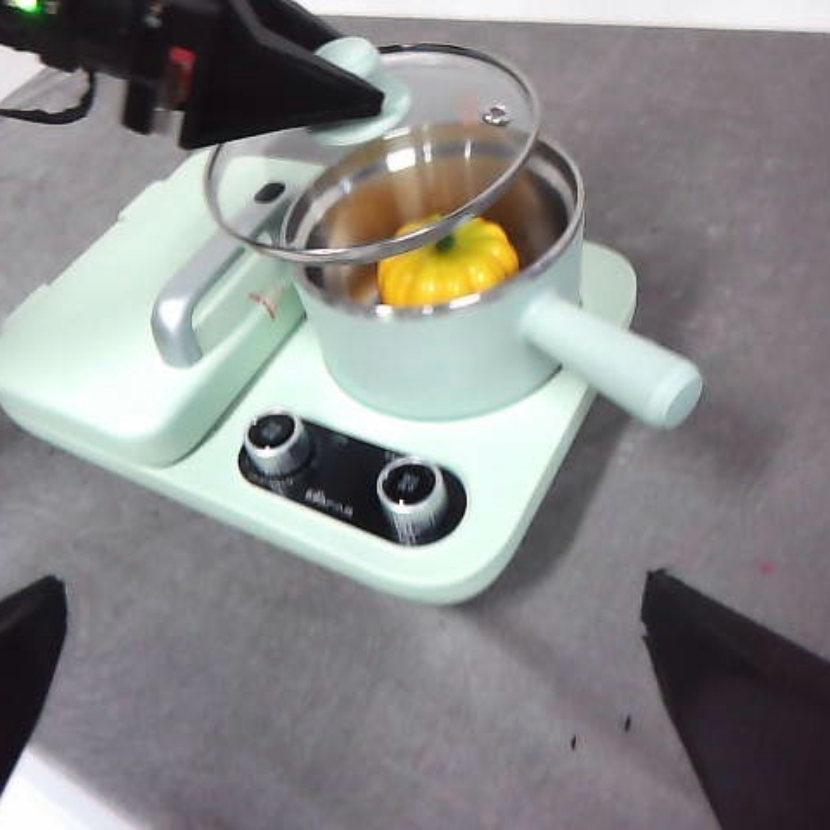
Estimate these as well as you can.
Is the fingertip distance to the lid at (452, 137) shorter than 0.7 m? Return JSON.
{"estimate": true}

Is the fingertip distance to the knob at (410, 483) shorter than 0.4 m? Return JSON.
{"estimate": true}

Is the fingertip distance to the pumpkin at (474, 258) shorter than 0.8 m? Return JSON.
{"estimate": true}

